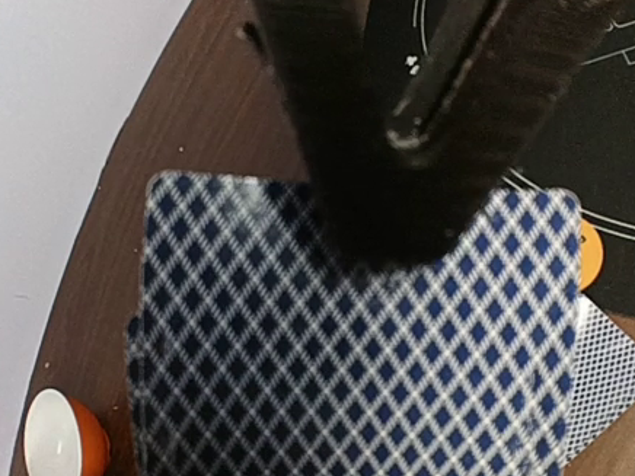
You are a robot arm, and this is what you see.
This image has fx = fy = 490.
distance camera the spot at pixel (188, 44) 53.8 centimetres from the camera.
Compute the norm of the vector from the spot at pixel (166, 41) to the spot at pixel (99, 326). Straight line: 35.9 centimetres.
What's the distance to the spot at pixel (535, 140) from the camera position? 29.1 centimetres, roughly.
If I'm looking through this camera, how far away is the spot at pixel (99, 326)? That's 47.8 centimetres.
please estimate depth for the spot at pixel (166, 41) The camera is 57.6 centimetres from the spot at pixel (166, 41).
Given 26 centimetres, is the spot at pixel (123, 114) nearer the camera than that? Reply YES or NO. NO
